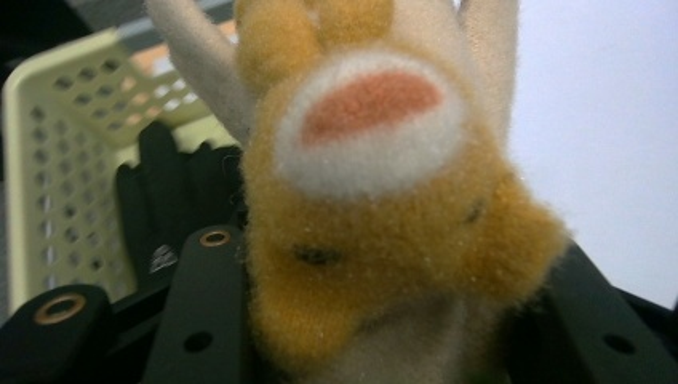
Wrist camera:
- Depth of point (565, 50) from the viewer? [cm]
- About 28.1 cm
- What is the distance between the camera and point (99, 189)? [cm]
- About 23.7 cm
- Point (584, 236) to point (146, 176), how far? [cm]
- About 29.9 cm
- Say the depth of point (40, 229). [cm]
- About 18.2 cm
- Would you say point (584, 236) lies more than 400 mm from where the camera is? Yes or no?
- No
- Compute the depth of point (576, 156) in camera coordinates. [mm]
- About 249 mm
